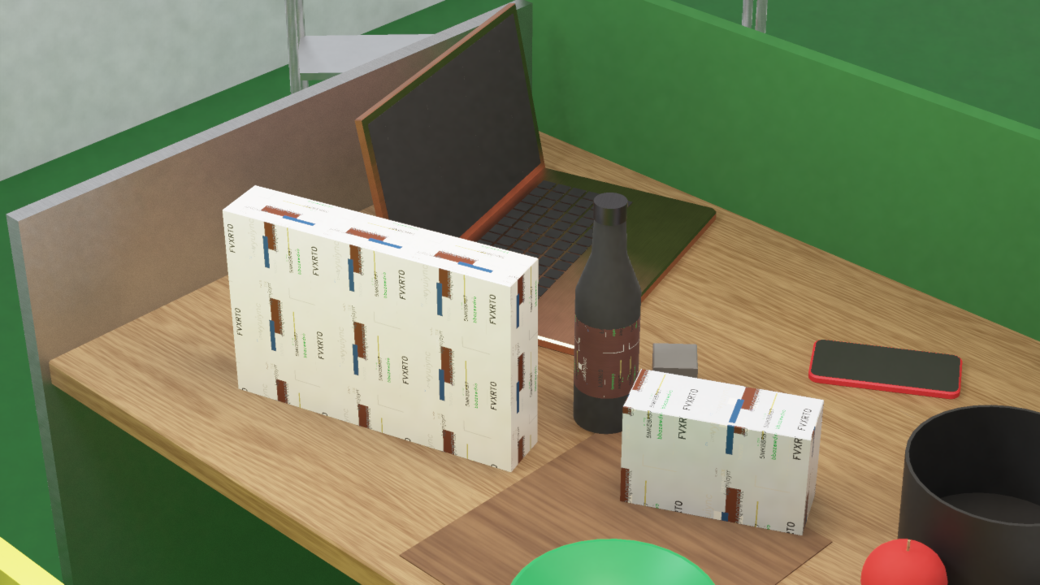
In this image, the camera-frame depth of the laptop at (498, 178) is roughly 7 feet.
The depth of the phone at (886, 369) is 6 feet.
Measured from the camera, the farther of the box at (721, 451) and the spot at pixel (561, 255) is the spot at pixel (561, 255).
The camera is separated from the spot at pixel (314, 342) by 6 feet.
